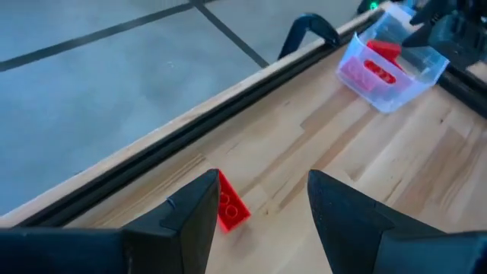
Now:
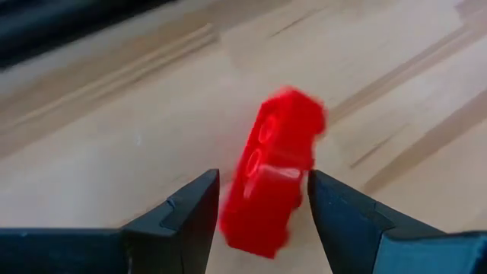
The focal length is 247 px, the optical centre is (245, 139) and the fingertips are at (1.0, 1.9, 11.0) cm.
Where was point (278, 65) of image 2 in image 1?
[232, 163]
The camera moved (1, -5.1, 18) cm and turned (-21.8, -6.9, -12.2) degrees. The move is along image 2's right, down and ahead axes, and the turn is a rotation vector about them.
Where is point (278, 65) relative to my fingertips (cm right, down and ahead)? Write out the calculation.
Match in image 1: (232, 163)
Lens distortion: small
Without the rotation = (232, 163) rotated by (21.8, 6.9, 12.2) degrees = (267, 67)
Parallax in x = 267 − 278 = -11 px
Pixels from centre = 267 − 245 = 22 px
Depth = (focal length × move right − pixels from centre × move ahead) ÷ parallax = (247 × 1 − 22 × 18) ÷ (-11) = (247 − 396) ÷ (-11) = -149 ÷ (-11) = 13.5 cm
Right of the camera = (x − centre x) × depth ÷ focal length = (278 − 245) × 13.5 ÷ 247 = 1.8 cm
Down from the camera = (y − centre y) × depth ÷ focal length = (65 − 139) × 13.5 ÷ 247 = -4.0 cm
From the fingertips = (right, down, depth) − fingertips = (1.8, -4.0, 13.5) − (1.0, 1.9, 11.0) = (0.8, -5.9, 2.5) cm
Between the fingers? no
